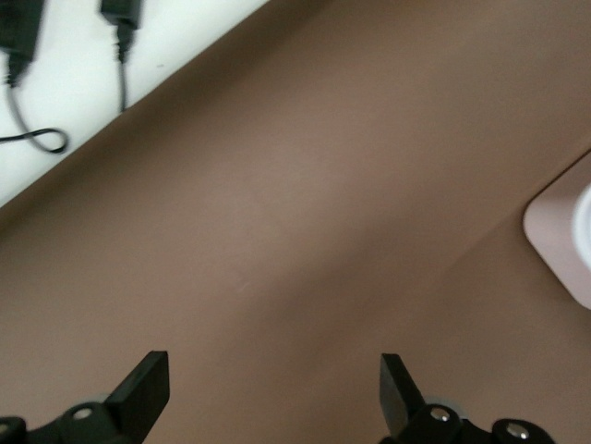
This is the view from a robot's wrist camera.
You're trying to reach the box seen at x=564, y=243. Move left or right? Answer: right
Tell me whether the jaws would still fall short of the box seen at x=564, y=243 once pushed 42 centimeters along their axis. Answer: no
